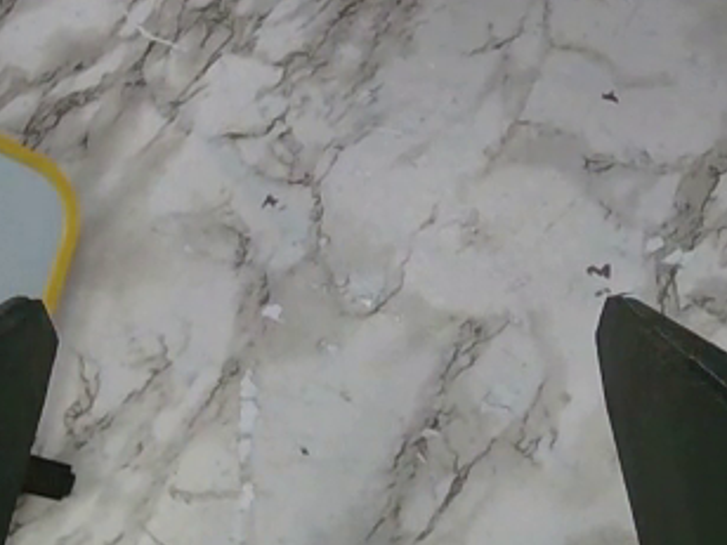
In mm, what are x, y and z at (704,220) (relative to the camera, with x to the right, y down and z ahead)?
(141, -22, 380)

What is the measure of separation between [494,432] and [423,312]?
0.05 meters

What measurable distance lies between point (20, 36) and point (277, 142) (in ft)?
0.42

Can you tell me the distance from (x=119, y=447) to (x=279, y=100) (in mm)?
156

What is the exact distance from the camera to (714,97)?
396 millimetres

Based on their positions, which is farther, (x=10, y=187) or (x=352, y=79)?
(x=352, y=79)

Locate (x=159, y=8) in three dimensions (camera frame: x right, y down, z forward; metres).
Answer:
(-0.092, -0.119, 0.409)

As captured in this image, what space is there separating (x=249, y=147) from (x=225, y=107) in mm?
22

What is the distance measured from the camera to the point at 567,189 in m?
0.38

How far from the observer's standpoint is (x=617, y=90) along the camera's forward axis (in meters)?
0.40

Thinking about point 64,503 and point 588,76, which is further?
point 588,76

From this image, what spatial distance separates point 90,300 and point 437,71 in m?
0.17

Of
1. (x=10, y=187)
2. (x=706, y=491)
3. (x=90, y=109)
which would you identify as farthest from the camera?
(x=90, y=109)

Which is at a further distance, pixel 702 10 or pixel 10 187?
pixel 702 10

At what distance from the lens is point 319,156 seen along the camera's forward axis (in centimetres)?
38.9

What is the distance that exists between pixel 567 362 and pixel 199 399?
14.4 centimetres

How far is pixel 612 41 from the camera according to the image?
1.323ft

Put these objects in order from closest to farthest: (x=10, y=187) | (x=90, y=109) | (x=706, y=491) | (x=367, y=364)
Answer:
(x=706, y=491), (x=10, y=187), (x=367, y=364), (x=90, y=109)

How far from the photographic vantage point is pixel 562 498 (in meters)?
0.35

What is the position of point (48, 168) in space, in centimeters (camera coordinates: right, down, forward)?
(-11.8, -3.9, 34.5)

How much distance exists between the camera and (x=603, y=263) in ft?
1.23

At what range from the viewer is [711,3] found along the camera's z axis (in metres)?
0.41

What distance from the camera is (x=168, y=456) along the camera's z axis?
13.99 inches
